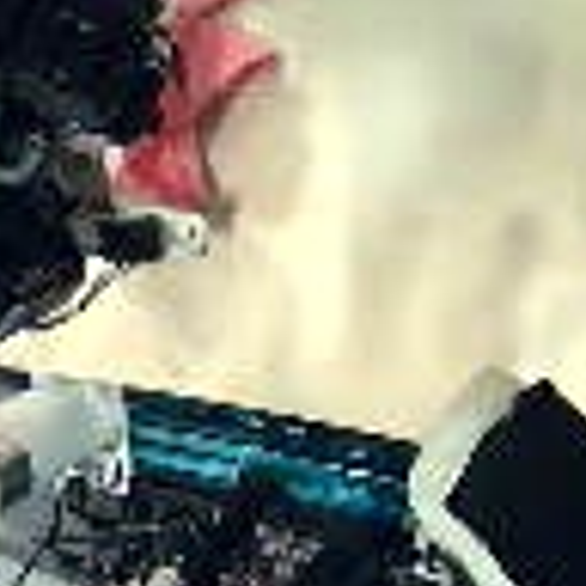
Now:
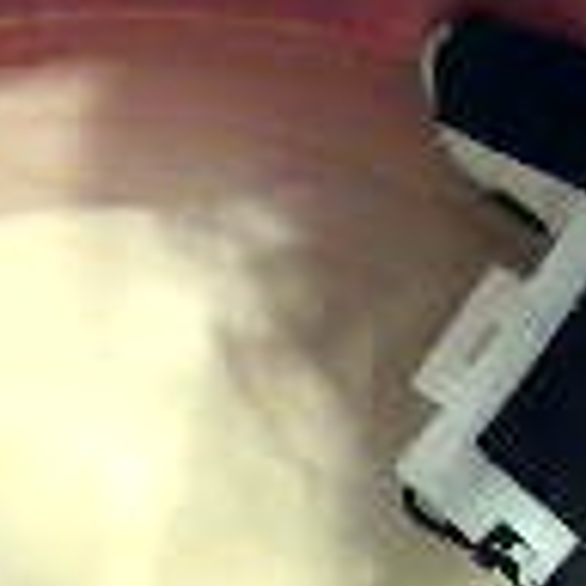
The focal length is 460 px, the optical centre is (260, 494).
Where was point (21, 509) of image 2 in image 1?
[266, 206]
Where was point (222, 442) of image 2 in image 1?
[346, 141]
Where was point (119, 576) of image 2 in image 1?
[314, 215]
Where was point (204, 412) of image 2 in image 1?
[339, 134]
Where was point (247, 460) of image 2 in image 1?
[355, 144]
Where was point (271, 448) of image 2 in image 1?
[361, 138]
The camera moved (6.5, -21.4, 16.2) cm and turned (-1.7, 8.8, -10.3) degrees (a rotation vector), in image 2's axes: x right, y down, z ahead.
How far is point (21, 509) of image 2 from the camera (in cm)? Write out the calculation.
Match in image 1: (266, 206)
Lens distortion: too large to triangulate
Depth ≈ 12.2 cm
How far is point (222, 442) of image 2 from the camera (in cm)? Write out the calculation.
Match in image 1: (346, 141)
Lens distortion: too large to triangulate
Depth ≈ 8.8 cm
